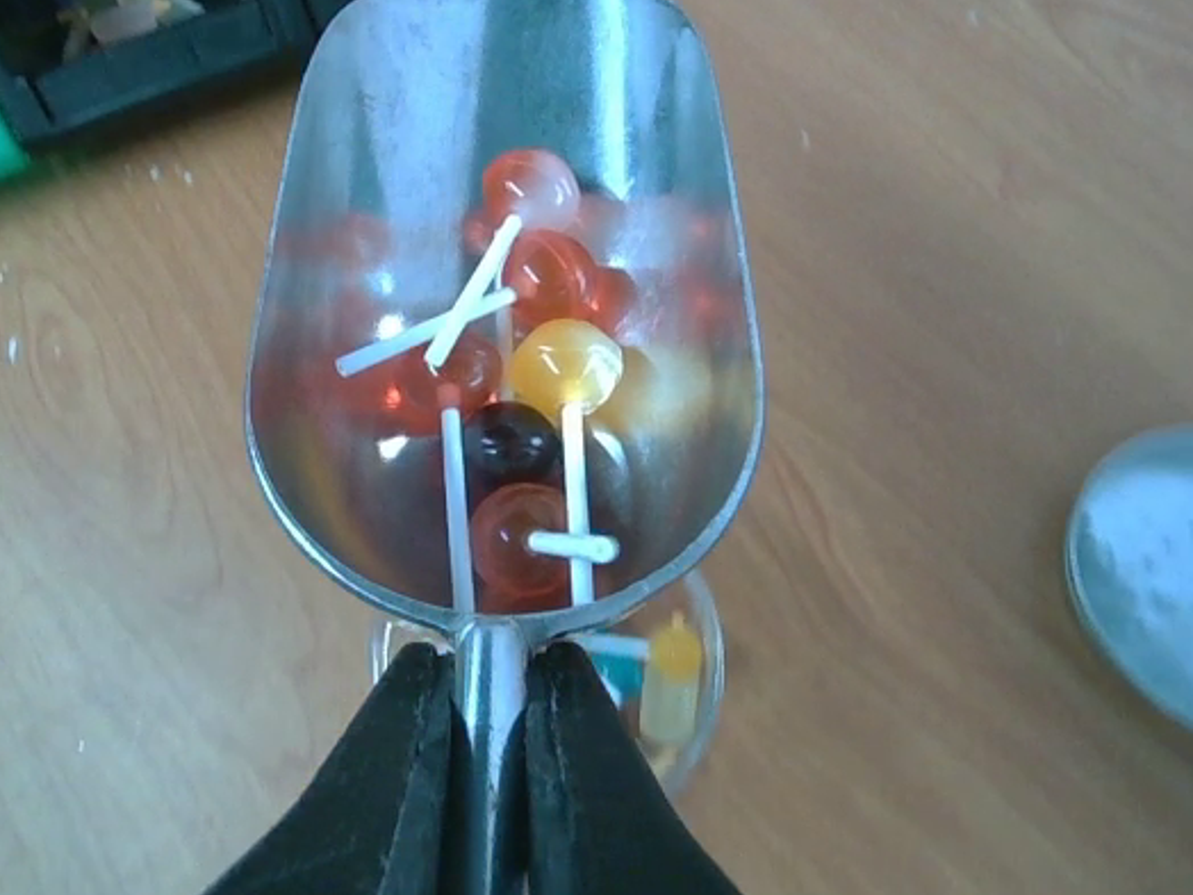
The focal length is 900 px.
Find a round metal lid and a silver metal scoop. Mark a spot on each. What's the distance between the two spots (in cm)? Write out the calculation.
Round metal lid: pixel (1137, 540), depth ≈ 24.9 cm
Silver metal scoop: pixel (433, 76), depth ≈ 13.7 cm
Difference across the image ≈ 21.3 cm
Depth difference = 24.9 - 13.7 = 11.2 cm
Straight-line distance = √(difference across the image² + depth difference²) = √(21.3² + 11.2²) = 24.1 cm
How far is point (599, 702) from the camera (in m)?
0.077
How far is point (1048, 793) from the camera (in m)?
0.230
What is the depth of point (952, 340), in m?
0.284
